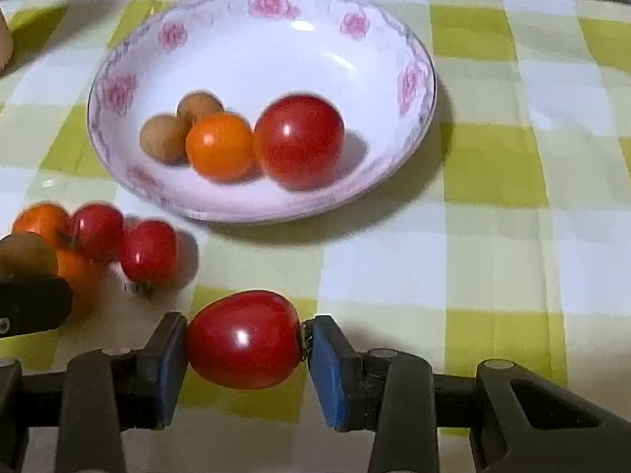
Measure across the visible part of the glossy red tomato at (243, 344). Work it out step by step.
Actual size ≈ 2.6 cm
Opposite edges: (237, 293), (250, 390)
Size in pixels = sqrt((250 - 237)^2 + (390 - 293)^2) = 98 px
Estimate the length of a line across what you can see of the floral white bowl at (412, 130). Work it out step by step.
Actual size ≈ 17.7 cm
Opposite edges: (87, 109), (436, 97)
Size in pixels = sqrt((436 - 87)^2 + (109 - 97)^2) = 349 px
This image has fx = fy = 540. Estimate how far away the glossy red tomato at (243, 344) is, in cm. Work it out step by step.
Distance = focal length * actual size / size in pixels = 540 * 2.6 / 98 = 14.3 cm
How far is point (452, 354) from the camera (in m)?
0.203
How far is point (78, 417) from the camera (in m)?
0.070
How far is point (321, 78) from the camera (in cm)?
29.8
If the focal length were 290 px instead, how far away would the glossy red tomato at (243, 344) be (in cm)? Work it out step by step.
Distance = focal length * actual size / size in pixels = 290 * 2.6 / 98 = 7.7 cm
